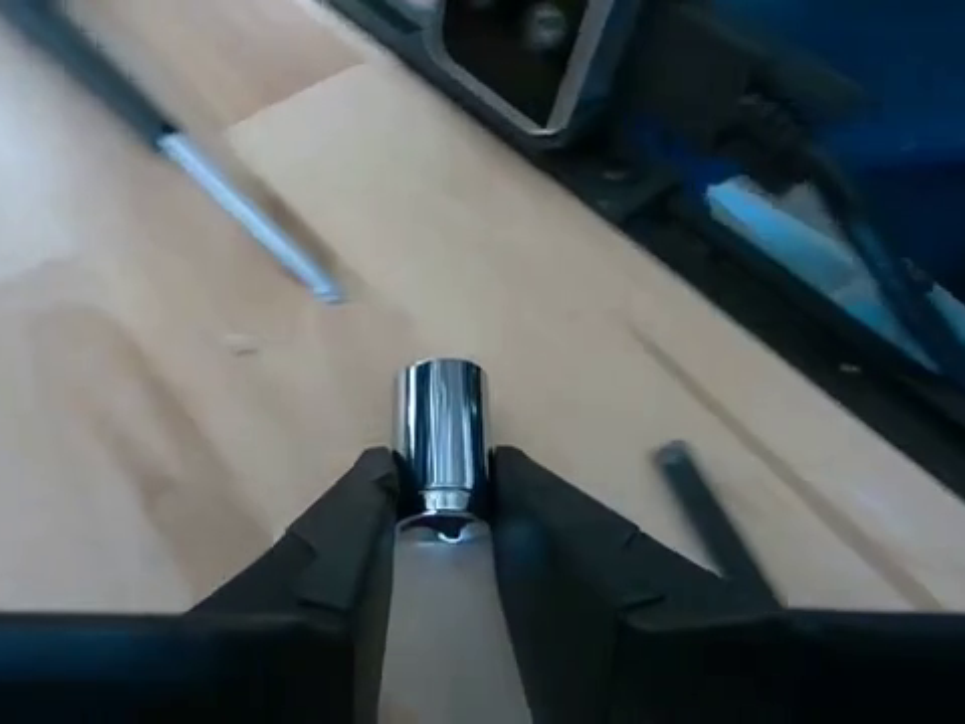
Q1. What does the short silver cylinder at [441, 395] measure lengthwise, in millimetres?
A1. 22 millimetres.

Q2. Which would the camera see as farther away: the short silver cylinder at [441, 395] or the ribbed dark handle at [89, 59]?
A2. The ribbed dark handle.

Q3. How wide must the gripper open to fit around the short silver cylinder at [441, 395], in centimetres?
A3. 1.3 centimetres.

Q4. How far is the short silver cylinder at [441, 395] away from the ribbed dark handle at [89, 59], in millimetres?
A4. 106 millimetres.

